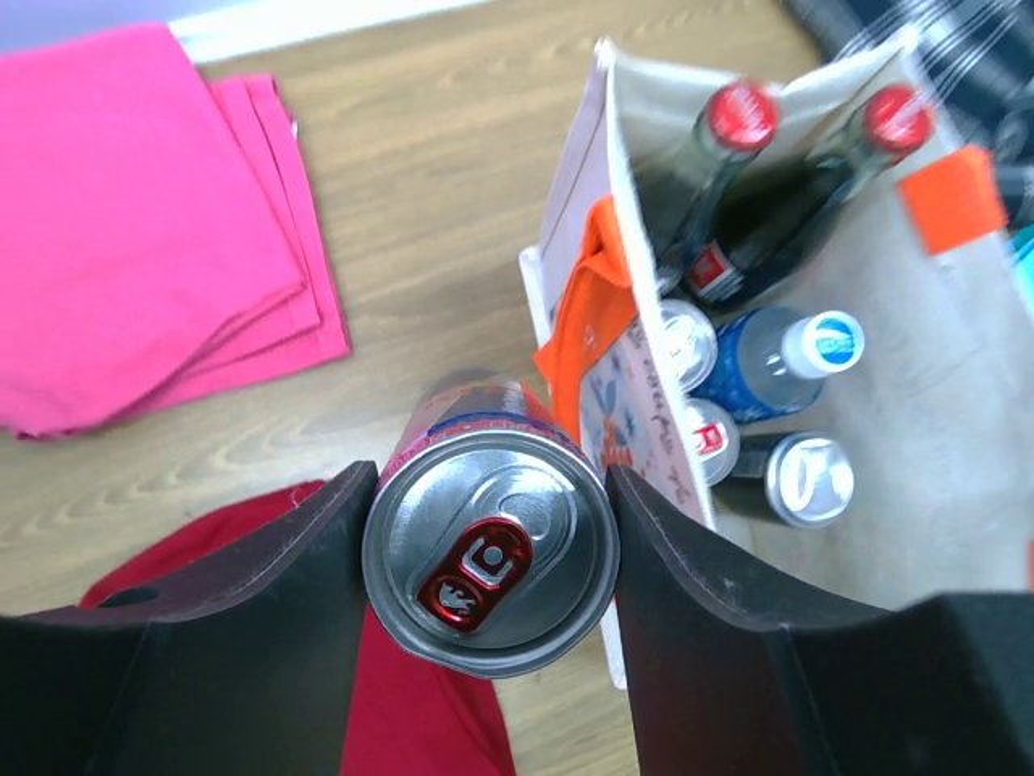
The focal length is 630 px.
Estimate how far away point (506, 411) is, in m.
0.14
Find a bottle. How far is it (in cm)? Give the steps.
Pixel: (777, 351)
Opposite edges: (716, 365), (852, 365)
Apparent size = 852 - 716 = 136 px
Real size ~ 7.3 cm
Distance from the camera = focal length * real size / apparent size = 630 * 7.3 / 136 = 33.8 cm
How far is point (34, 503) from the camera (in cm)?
44.5
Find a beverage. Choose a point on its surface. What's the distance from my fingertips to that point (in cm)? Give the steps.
Where the fingertips would meet: pixel (494, 475), depth ~ 14.9 cm
Beverage: pixel (787, 477), depth ~ 35.5 cm
Forward = object depth - fingertip depth = 35.5 - 14.9 = 20.6 cm
Right of the fingertips ~ 15.7 cm
Down from the fingertips ~ 2.7 cm
Distance = sqrt(forward**2 + right**2 + down**2) = sqrt(20.6**2 + 15.7**2 + 2.7**2) = 26.0 cm
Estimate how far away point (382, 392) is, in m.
0.48
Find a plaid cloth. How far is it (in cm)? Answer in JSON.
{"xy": [978, 41], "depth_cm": 55.0}
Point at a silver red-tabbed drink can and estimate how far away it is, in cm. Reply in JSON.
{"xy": [490, 540], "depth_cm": 11.9}
